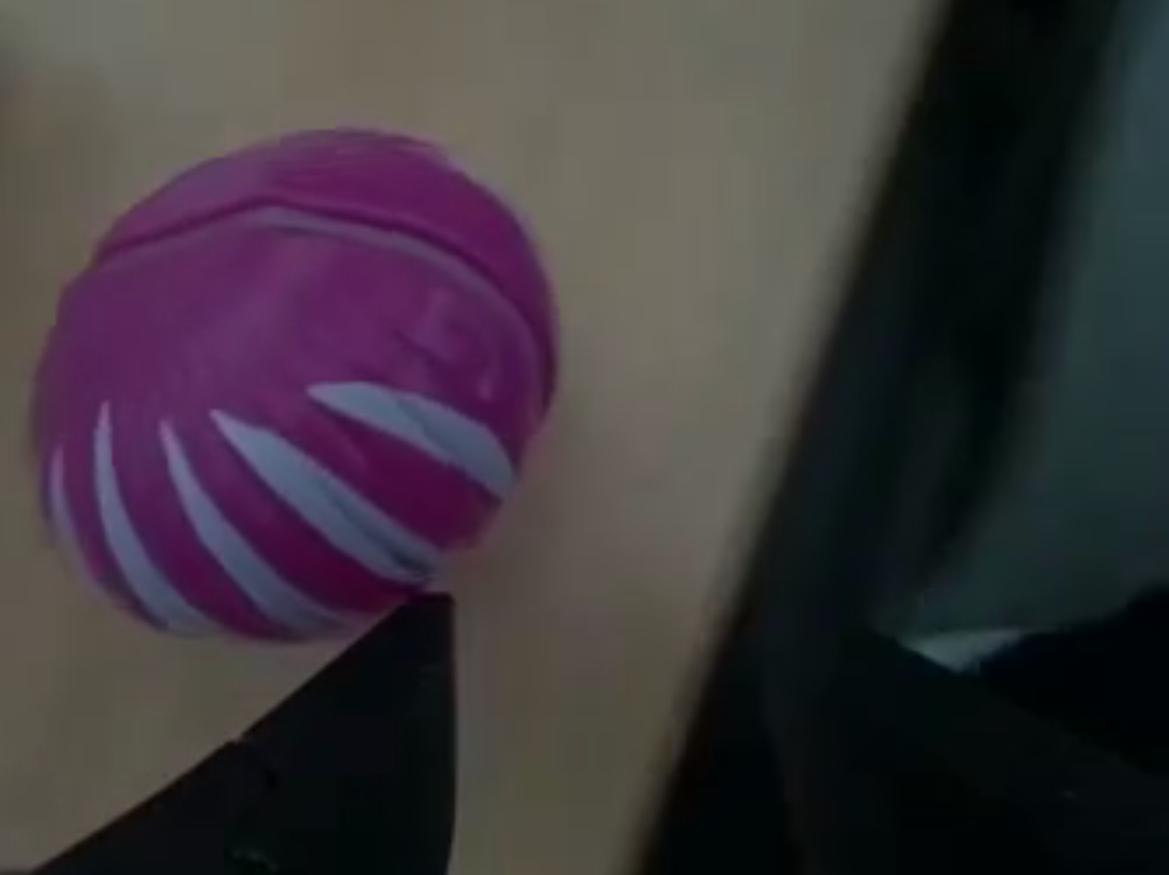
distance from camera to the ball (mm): 99
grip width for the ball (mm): 47
